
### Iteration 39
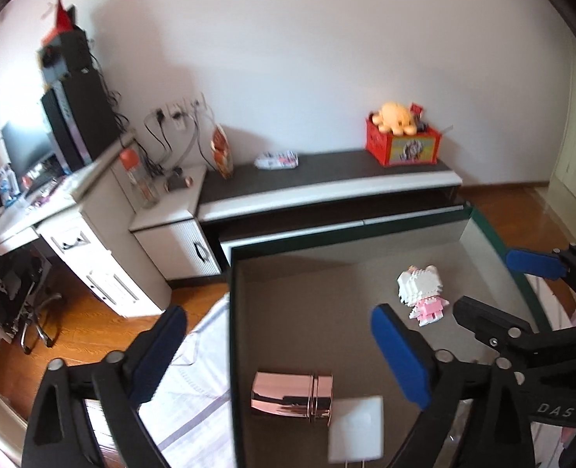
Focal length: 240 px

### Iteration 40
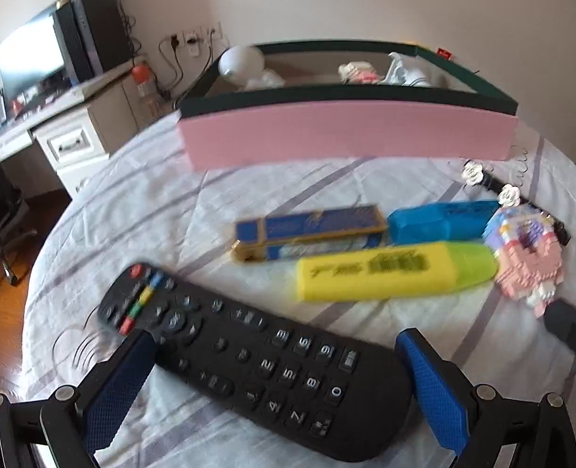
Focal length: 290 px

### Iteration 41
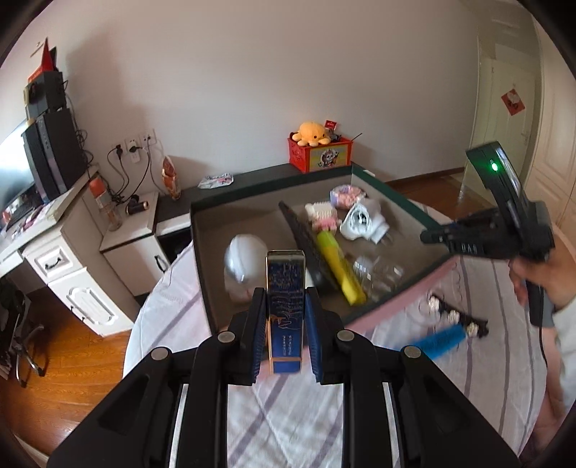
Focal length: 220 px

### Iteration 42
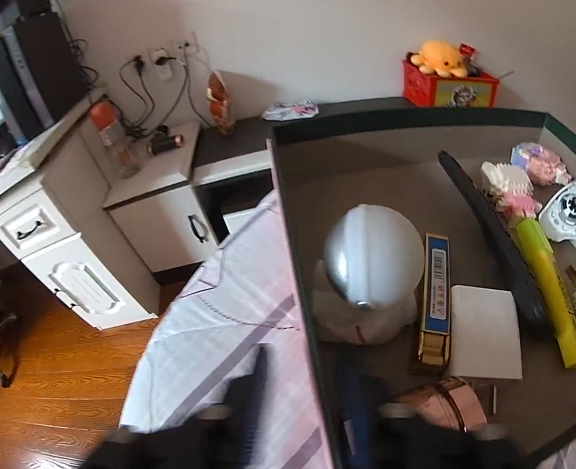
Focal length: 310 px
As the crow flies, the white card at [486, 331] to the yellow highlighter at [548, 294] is 0.06 m.
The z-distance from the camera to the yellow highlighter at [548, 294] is 0.13 m.
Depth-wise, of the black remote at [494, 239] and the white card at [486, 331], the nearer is the white card.
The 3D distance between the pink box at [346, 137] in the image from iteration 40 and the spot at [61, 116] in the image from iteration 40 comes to 1.01 m.
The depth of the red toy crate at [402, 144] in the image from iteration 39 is 0.93 m.
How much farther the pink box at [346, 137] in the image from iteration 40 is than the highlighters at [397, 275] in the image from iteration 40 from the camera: 0.08 m.
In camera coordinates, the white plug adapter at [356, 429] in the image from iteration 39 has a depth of 0.12 m.
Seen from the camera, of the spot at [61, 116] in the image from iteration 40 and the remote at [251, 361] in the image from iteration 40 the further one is the spot at [61, 116] in the image from iteration 40.
